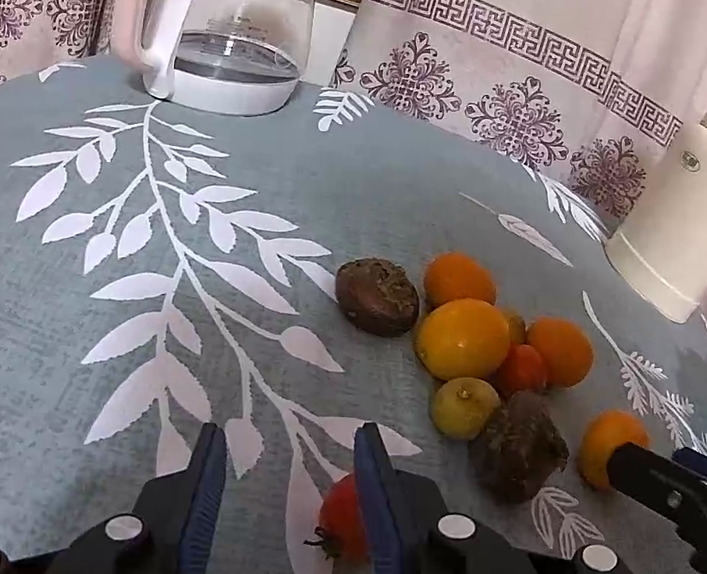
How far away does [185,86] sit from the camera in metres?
0.359

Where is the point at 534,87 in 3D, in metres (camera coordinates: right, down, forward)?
(0.241, -0.259, 0.559)

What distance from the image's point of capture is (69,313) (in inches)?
6.30

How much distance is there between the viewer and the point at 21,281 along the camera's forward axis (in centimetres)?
16.0

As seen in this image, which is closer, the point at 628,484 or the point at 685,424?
the point at 628,484

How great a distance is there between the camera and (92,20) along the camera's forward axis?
1.536 ft

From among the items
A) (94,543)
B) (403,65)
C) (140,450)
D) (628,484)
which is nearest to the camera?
(94,543)

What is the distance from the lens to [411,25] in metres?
0.512

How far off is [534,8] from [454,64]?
13.5 centimetres

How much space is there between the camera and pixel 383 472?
0.096 m

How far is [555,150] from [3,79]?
2.463ft

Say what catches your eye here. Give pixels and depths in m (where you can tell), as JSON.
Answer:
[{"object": "glass kettle", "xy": [229, 19]}, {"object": "yellow-green fruit", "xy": [465, 406], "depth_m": 0.181}, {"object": "small red tomato", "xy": [342, 519], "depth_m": 0.125}]

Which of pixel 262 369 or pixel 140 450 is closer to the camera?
pixel 140 450

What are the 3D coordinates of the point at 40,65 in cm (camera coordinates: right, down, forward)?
(-39.0, -29.9, 47.7)

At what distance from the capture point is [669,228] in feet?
1.315

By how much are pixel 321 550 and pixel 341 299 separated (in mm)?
118

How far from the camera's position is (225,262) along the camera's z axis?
22.0 cm

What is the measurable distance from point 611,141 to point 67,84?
68.2 cm
